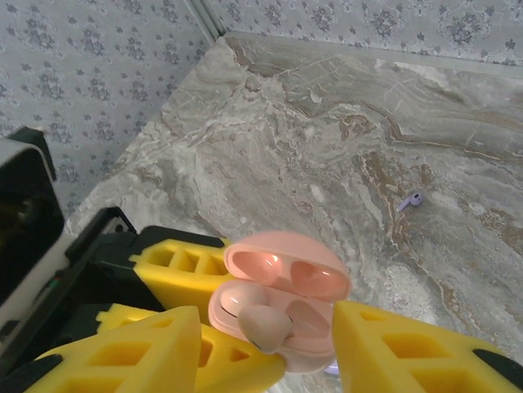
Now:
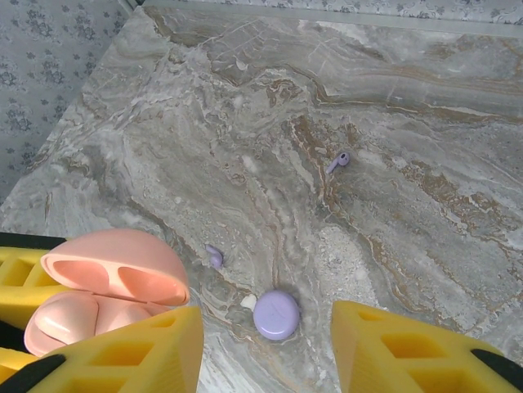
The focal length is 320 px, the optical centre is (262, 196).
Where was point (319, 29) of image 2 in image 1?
[397, 69]
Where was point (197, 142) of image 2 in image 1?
[266, 166]
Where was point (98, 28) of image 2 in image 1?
[182, 54]
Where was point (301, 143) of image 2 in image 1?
[371, 179]
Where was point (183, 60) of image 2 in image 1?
[258, 89]
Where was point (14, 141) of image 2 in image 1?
[97, 148]
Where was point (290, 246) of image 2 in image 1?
[354, 279]
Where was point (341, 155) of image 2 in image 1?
[415, 194]
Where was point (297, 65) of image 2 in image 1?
[372, 102]
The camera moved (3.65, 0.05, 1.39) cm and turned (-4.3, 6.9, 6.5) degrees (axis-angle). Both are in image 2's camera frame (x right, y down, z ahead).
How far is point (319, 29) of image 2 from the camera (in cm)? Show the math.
Match in image 1: (397, 69)
Lens distortion: small
Without the rotation = (397, 69) rotated by (4.3, -6.9, -6.5) degrees = (341, 34)
Shift in x = 341 - 319 = 22 px
Pixels from centre = 341 - 262 = 79 px
Depth = (focal length * move right - pixels from centre * move ahead) / shift = (320 * 3.65 - 79 * 1.39) / 22 = (1168 - 109.81) / 22 = 1058.19 / 22 = 48.1 cm
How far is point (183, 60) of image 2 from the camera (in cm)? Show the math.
Match in image 1: (258, 89)
Lens distortion: small
Without the rotation = (258, 89) rotated by (4.3, -6.9, -6.5) degrees = (205, 64)
Shift in x = 205 - 183 = 22 px
Pixels from centre = 205 - 262 = -57 px
Depth = (focal length * move right - pixels from centre * move ahead) / shift = (320 * 3.65 - (-57) * 1.39) / 22 = (1168 - (-79.23)) / 22 = 1247.23 / 22 = 56.7 cm
